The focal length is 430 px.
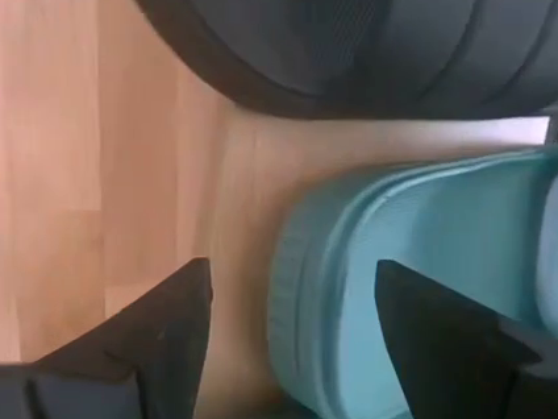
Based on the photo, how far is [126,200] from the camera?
0.845 ft

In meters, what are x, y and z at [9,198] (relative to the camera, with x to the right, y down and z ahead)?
(-0.143, -0.006, 0.218)

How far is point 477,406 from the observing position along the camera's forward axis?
6.9 centimetres

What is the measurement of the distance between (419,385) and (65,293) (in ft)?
0.72

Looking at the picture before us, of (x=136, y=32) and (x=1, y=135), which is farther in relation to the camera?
(x=136, y=32)

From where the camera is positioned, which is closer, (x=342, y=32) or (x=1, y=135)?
(x=342, y=32)

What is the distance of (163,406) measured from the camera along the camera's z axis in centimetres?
7.7

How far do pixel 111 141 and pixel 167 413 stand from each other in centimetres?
20.1

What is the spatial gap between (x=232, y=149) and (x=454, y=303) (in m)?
0.23

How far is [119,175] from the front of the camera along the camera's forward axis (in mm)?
252

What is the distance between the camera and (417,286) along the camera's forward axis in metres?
0.09

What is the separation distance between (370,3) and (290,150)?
0.23 metres

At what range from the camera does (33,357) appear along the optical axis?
0.24m

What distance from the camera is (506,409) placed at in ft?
0.20

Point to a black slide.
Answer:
[394,34]

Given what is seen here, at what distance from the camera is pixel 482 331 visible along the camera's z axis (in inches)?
2.90

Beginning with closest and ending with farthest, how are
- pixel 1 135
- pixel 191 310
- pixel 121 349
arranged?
pixel 121 349 < pixel 191 310 < pixel 1 135

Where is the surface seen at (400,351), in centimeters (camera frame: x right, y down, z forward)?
(2.7, 3.1, 9.7)
